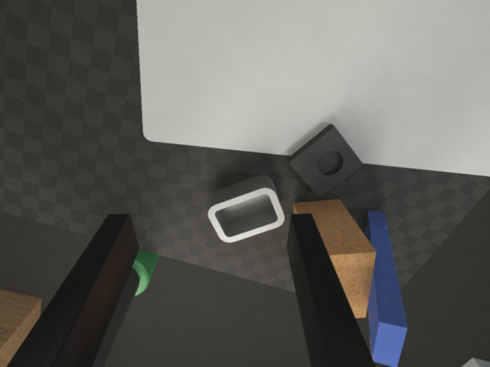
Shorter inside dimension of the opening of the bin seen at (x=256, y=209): 1.7 inches
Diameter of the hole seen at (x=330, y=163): 1.3 inches
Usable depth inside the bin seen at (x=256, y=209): 1.2 inches
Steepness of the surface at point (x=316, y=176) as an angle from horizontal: 0 degrees
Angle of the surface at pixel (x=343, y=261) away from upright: 90 degrees
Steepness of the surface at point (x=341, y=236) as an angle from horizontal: 90 degrees
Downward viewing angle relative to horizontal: 64 degrees
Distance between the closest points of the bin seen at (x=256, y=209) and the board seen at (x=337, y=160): 1.3 inches
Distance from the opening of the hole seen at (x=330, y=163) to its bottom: 0.3 inches
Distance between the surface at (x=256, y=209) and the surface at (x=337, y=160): 4.9 inches
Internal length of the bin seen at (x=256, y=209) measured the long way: 2.9 inches
